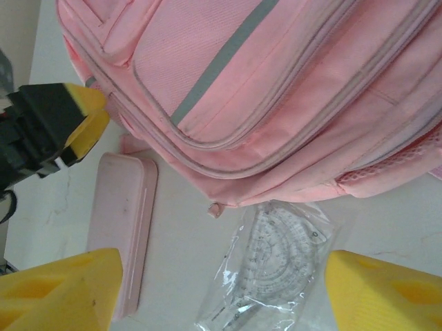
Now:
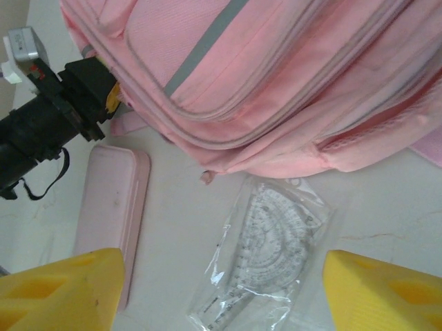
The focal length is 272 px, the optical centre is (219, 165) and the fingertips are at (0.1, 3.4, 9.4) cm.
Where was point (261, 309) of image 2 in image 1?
[267, 320]
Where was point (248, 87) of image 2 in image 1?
[256, 116]
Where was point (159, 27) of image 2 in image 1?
[166, 56]
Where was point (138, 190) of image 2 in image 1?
[146, 197]
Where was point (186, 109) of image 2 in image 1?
[193, 139]
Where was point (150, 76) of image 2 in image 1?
[157, 105]
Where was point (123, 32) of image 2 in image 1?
[129, 61]
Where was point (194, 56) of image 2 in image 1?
[201, 84]
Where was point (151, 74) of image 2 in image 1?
[157, 103]
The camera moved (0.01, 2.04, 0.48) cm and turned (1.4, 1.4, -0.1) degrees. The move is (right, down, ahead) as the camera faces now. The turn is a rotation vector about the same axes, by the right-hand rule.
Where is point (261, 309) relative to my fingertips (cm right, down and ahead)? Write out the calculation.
Same point in image 1: (267, 320)
Lens distortion: small
Corrected for the turn = (267, 320) rotated by (-1.4, -1.4, 0.1) degrees = (261, 328)
Parallax in y = 328 − 309 = 19 px
Pixels from centre = 328 − 165 = 163 px
Depth = (focal length × move down − pixels from centre × move ahead) ÷ parallax = (272 × 2.04 − 163 × 0.48) ÷ 19 = (554.88 − 78.24) ÷ 19 = 476.64 ÷ 19 = 25.1 cm
Right of the camera = (x − centre x) × depth ÷ focal length = (261 − 219) × 25.1 ÷ 272 = 3.9 cm
Down from the camera = (y − centre y) × depth ÷ focal length = (309 − 165) × 25.1 ÷ 272 = 13.3 cm
Offset = (right, down, depth) − fingertips = (3.9, 13.3, 25.1) − (0.1, 3.4, 9.4) = (3.8, 9.9, 15.7) cm
Would the fingertips close on that exact spot? no
